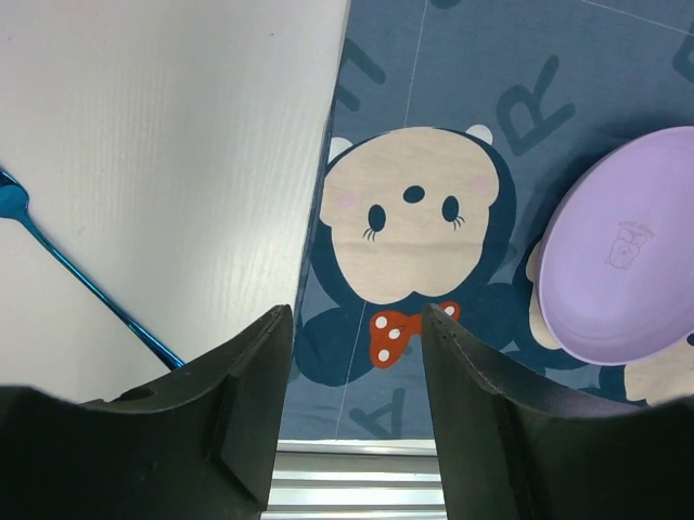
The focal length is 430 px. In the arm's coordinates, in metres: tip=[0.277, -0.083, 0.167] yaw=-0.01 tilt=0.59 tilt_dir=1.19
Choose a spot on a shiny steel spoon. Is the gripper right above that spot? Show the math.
Shiny steel spoon: at (13, 195)
Spot straight below the gripper: (304, 220)
Offset right in the picture ≈ -0.170 m
Offset up in the picture ≈ 0.026 m
Picture right, in the arm's axes = (cos(yaw), sin(yaw)) = (cos(-0.01), sin(-0.01)) = (1.000, -0.010)
Picture up, in the arm's axes = (-sin(yaw), cos(yaw)) = (0.010, 1.000)
Move = offset right * picture right + offset up * picture up = -0.170 * (1.000, -0.010) + 0.026 * (0.010, 1.000) = (-0.170, 0.028) m
Goal = tip + move = (0.277, -0.083) + (-0.170, 0.028) = (0.107, -0.055) m
Distance to move = sqrt((-0.170)^2 + 0.028^2) = 0.172 m
Lined up (within 0.02 m)? 0.172 >= 0.02, so no
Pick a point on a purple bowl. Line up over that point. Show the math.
Purple bowl: at (615, 281)
Spot straight below the gripper: (304, 220)
Offset right in the picture ≈ 0.265 m
Offset up in the picture ≈ -0.068 m
Picture right, in the arm's axes = (cos(yaw), sin(yaw)) = (cos(-0.01), sin(-0.01)) = (1.000, -0.010)
Picture up, in the arm's axes = (-sin(yaw), cos(yaw)) = (0.010, 1.000)
Move = offset right * picture right + offset up * picture up = 0.265 * (1.000, -0.010) + (-0.068) * (0.010, 1.000) = (0.264, -0.071) m
Goal = tip + move = (0.277, -0.083) + (0.264, -0.071) = (0.541, -0.154) m
Distance to move = sqrt(0.264^2 + (-0.071)^2) = 0.273 m
Lined up already (within 0.02 m)? 0.273 >= 0.02, so no
